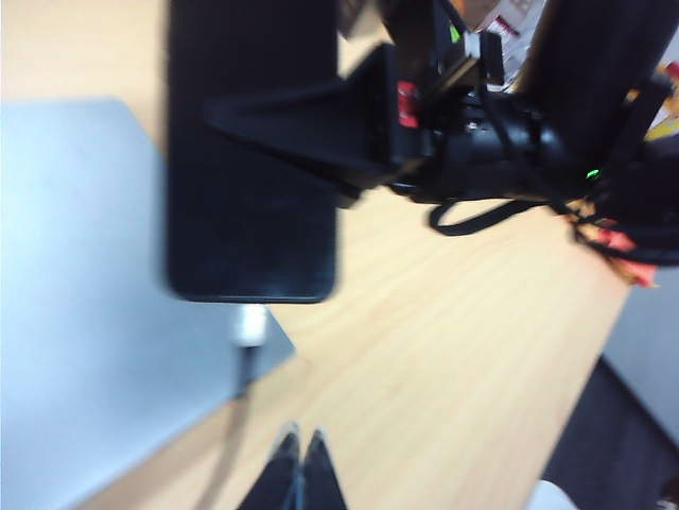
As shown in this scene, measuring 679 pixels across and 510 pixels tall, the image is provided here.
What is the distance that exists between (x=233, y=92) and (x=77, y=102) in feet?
0.613

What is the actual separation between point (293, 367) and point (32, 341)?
0.522 ft

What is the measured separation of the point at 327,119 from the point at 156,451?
0.197 meters

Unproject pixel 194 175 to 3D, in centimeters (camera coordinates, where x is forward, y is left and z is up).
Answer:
(20.3, 6.5, 3.4)

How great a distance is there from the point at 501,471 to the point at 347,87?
0.335 meters

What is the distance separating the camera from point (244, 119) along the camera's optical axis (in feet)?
0.671

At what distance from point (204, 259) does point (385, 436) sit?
218 mm

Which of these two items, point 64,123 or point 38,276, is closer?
point 38,276

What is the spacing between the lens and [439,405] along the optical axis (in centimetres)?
40.0

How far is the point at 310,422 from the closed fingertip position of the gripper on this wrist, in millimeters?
241

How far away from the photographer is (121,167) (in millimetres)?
324

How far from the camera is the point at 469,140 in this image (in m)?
0.216

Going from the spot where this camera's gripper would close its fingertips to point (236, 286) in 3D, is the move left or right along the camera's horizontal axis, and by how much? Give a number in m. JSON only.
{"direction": "left", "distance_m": 0.038}

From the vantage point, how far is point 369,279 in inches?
17.20

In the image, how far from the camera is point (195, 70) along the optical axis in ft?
0.685

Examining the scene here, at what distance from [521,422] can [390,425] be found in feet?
0.510

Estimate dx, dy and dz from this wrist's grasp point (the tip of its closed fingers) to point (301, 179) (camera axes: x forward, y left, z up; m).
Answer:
(0.121, 0.012, 0.073)

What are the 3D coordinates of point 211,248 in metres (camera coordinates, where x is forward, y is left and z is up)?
(0.202, 0.057, 0.003)

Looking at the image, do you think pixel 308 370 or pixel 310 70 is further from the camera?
pixel 308 370

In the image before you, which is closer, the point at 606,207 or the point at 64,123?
the point at 606,207

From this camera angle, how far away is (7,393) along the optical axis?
22.2 cm

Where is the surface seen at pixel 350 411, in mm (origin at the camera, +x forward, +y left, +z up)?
(346, -1, -111)

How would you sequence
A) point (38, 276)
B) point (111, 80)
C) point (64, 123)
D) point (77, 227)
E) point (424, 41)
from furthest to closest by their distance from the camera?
point (111, 80), point (64, 123), point (77, 227), point (38, 276), point (424, 41)

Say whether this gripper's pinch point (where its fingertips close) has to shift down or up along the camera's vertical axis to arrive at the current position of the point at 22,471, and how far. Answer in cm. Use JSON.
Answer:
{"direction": "down", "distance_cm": 5.6}

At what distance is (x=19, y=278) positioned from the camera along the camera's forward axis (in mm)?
251

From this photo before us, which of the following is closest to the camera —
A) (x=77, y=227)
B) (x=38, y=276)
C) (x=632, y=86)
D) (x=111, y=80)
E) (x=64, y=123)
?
(x=632, y=86)

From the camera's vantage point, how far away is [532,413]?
0.461 meters
